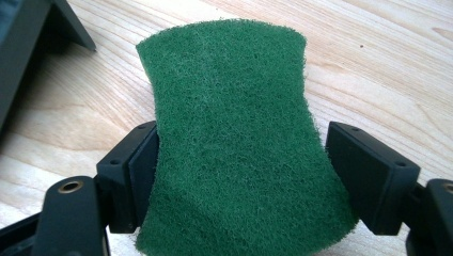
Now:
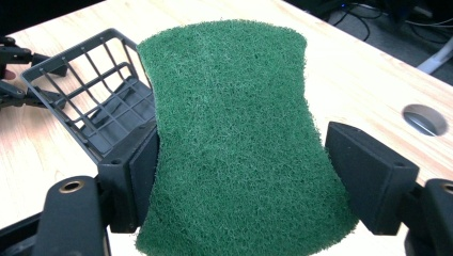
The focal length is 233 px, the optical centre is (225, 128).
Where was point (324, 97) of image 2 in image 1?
out of view
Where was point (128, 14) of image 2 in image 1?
out of view
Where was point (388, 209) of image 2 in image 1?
on the gripper
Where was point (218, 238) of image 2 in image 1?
moved
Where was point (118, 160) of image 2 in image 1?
on the gripper
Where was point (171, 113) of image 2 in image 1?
moved
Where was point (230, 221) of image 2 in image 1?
moved
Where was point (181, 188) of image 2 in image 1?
moved
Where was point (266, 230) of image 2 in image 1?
moved
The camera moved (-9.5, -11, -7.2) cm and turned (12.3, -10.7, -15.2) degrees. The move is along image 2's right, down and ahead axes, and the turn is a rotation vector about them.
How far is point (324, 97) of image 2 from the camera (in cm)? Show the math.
Same point in image 1: out of view, so can't triangulate
Depth ≈ 30.9 cm
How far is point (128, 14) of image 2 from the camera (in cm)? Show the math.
Same point in image 1: out of view, so can't triangulate
Depth ≈ 42.6 cm
